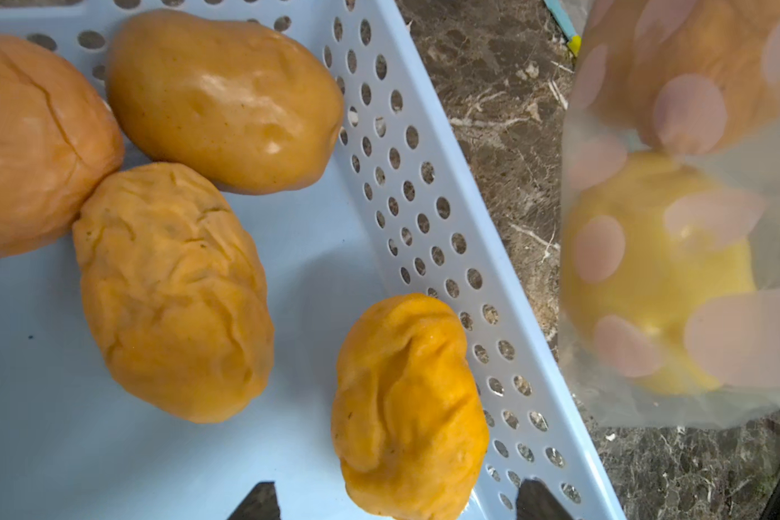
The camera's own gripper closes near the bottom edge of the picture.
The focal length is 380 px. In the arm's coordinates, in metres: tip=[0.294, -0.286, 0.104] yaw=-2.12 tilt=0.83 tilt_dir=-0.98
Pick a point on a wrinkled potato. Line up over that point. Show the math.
Wrinkled potato: at (408, 413)
Where the gripper would land: (335, 465)
Offset right in the image: about 0.018 m
Offset up in the image: about 0.019 m
Image right, in the arm's axes = (cos(yaw), sin(yaw)) = (cos(-2.12), sin(-2.12)) = (-0.522, -0.853)
Image up, in the arm's axes = (-sin(yaw), cos(yaw)) = (0.853, -0.522)
Move = offset right * image right + offset up * image up = 0.018 * (-0.522, -0.853) + 0.019 * (0.853, -0.522) = (0.007, -0.025) m
New position = tip + move = (0.294, -0.286) + (0.007, -0.025) = (0.301, -0.311) m
Length of the move = sqrt(0.007^2 + (-0.025)^2) = 0.026 m
Lined up before moving (within 0.02 m)? 0.026 >= 0.02, so no
